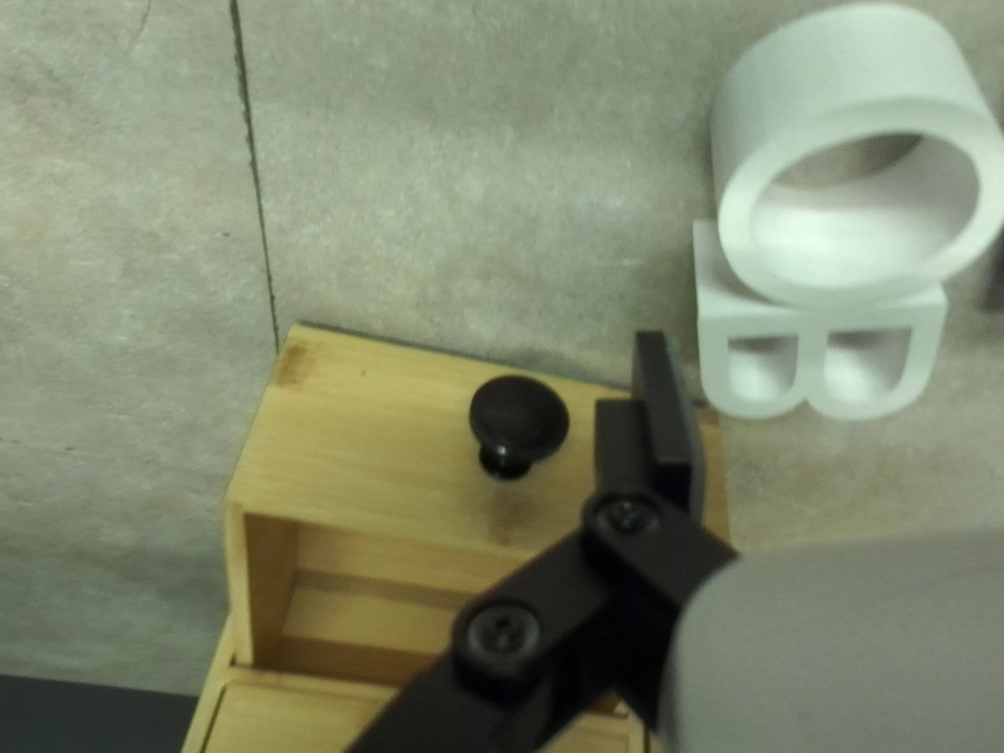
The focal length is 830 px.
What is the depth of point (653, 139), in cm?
22.8
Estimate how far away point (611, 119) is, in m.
0.22
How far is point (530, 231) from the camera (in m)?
0.25
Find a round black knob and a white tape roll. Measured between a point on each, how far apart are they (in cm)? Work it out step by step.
Round black knob: pixel (517, 410), depth ≈ 25.0 cm
White tape roll: pixel (848, 87), depth ≈ 17.6 cm
Gap across the image ≈ 10.6 cm
Depth gap = 25.0 - 17.6 = 7.4 cm
Straight-line distance = sqrt(gap across the image^2 + depth gap^2) = sqrt(10.6^2 + 7.4^2) = 12.9 cm
